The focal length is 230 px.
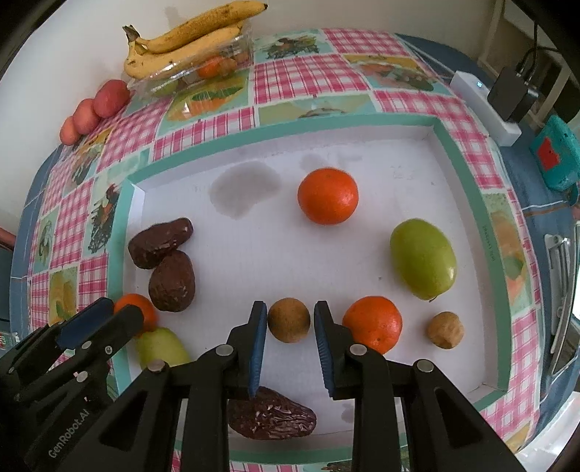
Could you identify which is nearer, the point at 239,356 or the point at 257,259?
the point at 239,356

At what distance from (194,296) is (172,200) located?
0.089 m

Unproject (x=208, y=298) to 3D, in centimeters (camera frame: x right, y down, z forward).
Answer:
(-5.8, 4.4, 14.8)

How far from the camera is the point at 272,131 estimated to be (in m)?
0.161

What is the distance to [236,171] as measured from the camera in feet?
0.586

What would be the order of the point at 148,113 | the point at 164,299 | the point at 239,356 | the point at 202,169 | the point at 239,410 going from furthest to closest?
the point at 148,113, the point at 202,169, the point at 164,299, the point at 239,410, the point at 239,356

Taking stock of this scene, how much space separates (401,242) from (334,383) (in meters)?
0.090

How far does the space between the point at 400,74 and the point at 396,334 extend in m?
0.283

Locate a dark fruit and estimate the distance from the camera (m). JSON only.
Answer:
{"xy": [271, 416], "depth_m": 0.094}

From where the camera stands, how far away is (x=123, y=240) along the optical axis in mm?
158

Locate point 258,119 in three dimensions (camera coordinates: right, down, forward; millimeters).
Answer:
(-30, -111, 192)

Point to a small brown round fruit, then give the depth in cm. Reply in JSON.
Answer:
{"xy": [289, 320], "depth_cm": 11.1}

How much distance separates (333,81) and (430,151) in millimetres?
124

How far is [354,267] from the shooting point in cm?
14.2

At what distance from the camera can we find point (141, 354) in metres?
0.106

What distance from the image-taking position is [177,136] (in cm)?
20.5

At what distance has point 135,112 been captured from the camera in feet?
0.854

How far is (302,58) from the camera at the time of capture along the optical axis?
0.785ft

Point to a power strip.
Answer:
(483, 105)

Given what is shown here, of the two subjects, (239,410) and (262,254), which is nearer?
(239,410)

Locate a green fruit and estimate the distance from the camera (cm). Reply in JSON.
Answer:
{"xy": [161, 347], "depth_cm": 11.1}

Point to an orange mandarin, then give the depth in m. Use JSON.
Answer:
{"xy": [149, 317], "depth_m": 0.133}
